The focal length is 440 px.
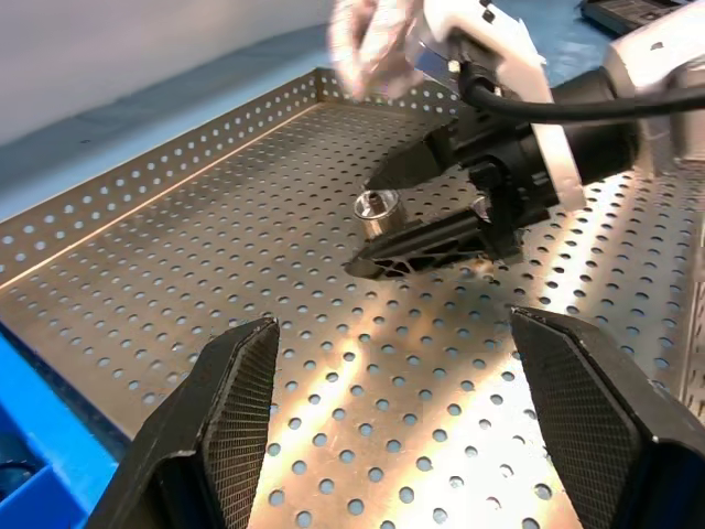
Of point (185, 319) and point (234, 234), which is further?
point (234, 234)

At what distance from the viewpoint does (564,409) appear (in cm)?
8.1

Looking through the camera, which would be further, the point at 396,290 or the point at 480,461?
the point at 396,290

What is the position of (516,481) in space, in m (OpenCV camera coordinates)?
(0.073, 0.096, 0.194)

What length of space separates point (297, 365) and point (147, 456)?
0.186 meters

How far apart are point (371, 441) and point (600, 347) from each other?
0.156 metres

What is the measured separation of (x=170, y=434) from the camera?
0.062 m

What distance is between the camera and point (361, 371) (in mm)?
238

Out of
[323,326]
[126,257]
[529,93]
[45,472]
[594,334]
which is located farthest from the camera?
[126,257]

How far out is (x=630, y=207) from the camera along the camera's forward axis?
32.0 cm

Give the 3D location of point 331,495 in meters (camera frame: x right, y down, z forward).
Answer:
(-0.010, 0.102, 0.195)

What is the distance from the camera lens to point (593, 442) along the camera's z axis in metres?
0.070

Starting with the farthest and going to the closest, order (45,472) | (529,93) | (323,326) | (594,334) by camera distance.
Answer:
(323,326) > (529,93) > (45,472) > (594,334)

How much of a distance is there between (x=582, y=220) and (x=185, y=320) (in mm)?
284

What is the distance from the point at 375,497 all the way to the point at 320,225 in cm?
20.6

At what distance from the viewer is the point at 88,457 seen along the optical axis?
14.3 centimetres

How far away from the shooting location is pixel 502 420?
0.214 metres

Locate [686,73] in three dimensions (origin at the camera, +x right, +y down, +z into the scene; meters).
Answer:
(0.131, -0.077, 0.169)

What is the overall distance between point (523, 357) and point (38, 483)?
0.518ft

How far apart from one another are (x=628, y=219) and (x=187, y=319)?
0.312m

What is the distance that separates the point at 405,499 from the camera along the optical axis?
0.636 ft

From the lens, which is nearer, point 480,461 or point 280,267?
point 480,461

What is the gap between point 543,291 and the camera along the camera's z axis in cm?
26.4
